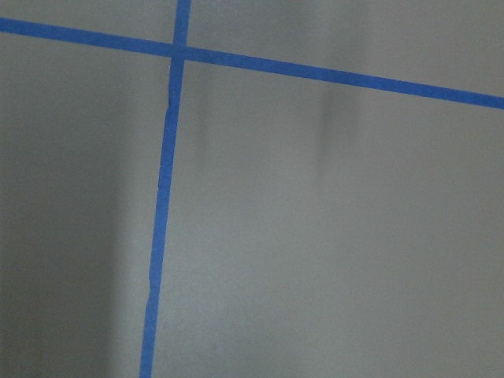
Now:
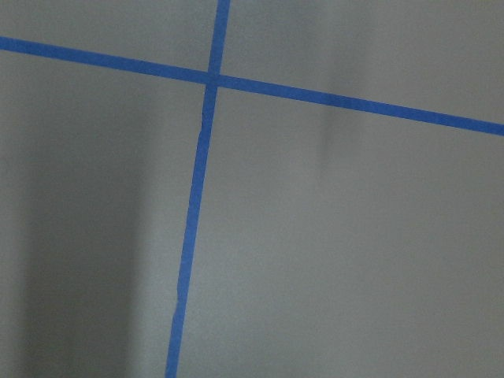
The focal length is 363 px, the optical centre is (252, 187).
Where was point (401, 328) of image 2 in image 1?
[386, 311]
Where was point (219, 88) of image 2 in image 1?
[186, 61]
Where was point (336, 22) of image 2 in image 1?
out of view
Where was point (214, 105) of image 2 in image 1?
[181, 79]
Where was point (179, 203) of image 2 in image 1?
[148, 187]
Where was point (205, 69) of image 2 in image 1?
[170, 41]
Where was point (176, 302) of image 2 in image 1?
[149, 291]
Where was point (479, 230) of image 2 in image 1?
[466, 207]
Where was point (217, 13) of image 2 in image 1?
out of view
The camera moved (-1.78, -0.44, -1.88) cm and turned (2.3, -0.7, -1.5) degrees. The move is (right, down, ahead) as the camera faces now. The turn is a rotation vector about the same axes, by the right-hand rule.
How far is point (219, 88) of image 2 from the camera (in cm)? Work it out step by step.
Same point in image 1: (186, 61)
Lens distortion: small
Without the rotation = (186, 61) rotated by (-2.3, 0.7, 1.5) degrees = (194, 76)
Disparity in x = 194 - 219 = -25 px
Pixels from centre = 194 - 252 = -58 px
Depth = (focal length * move right - pixels from centre * move ahead) / disparity = (363 * (-1.78) - (-58) * (-1.88)) / (-25) = (-646.14 - 109.04) / (-25) = -755.18 / (-25) = 30.2 cm
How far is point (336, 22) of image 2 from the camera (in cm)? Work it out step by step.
Same point in image 1: out of view, so can't triangulate
Estimated depth ≈ 30.7 cm
